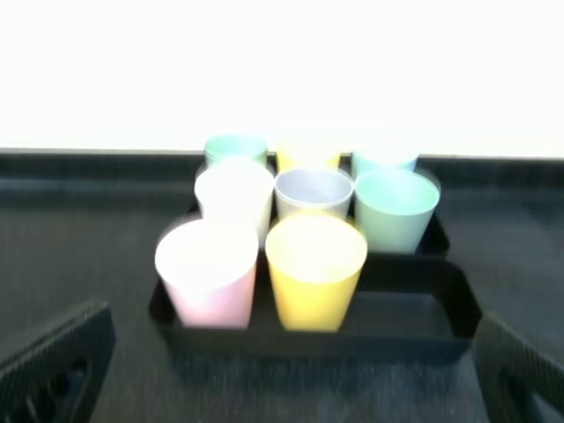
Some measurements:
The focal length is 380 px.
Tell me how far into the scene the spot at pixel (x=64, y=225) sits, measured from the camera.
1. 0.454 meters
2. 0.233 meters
1
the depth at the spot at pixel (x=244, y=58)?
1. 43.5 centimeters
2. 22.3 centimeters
1
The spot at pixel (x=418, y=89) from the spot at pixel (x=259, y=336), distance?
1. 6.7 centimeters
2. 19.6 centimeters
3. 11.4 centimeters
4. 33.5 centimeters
4
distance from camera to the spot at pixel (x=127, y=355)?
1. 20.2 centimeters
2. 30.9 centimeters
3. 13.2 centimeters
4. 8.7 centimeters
2
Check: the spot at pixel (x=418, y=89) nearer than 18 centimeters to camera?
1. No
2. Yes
1
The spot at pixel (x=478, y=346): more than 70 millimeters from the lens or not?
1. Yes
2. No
1
